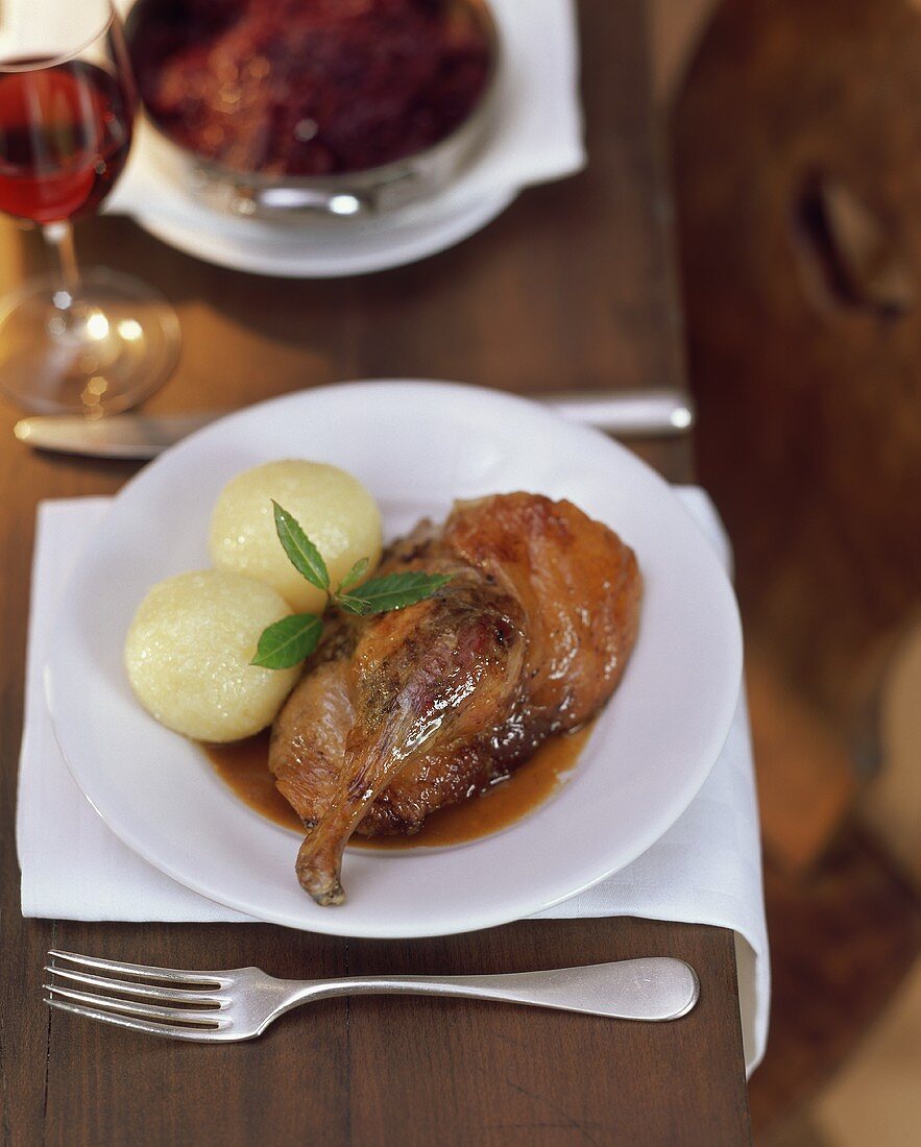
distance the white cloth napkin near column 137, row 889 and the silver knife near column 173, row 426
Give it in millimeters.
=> Around 211 mm, point to point.
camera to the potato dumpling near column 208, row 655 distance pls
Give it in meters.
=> 0.609 m.
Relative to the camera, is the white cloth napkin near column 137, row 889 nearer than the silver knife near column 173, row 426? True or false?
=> True.
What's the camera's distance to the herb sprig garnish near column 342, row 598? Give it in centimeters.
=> It's about 61.3 cm away.
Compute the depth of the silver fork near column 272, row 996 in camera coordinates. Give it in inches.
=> The silver fork near column 272, row 996 sits about 23.0 in away.
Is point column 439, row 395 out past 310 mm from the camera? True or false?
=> True.
